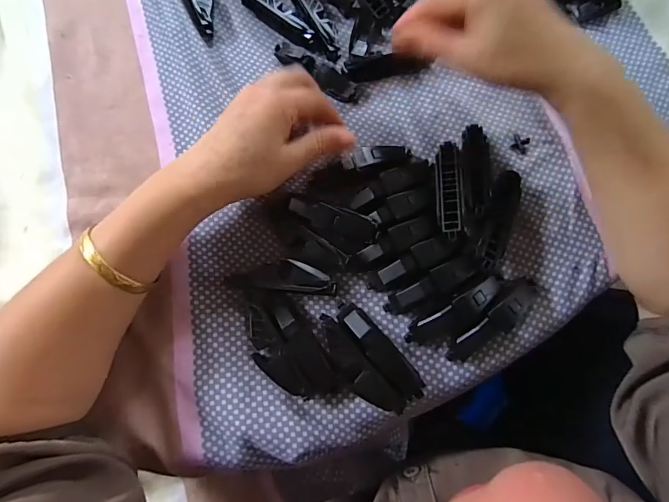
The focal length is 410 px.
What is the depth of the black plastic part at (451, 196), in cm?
30.3
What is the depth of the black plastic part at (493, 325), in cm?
28.7
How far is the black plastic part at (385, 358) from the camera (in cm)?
28.4
